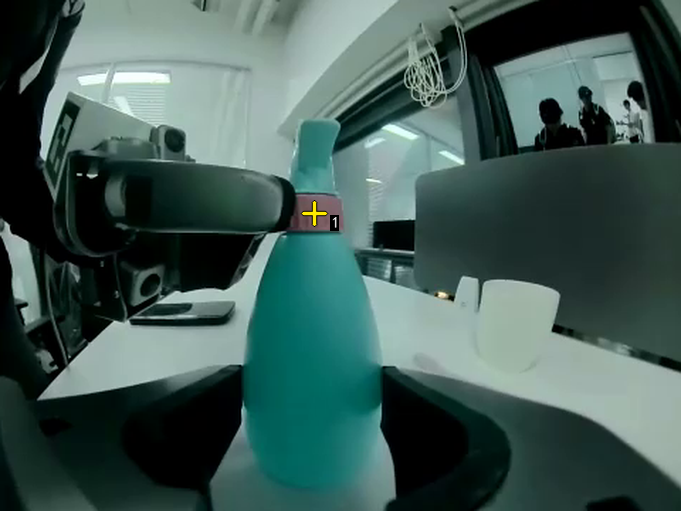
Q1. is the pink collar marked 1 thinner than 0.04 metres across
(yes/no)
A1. yes

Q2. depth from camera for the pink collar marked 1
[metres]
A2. 0.081

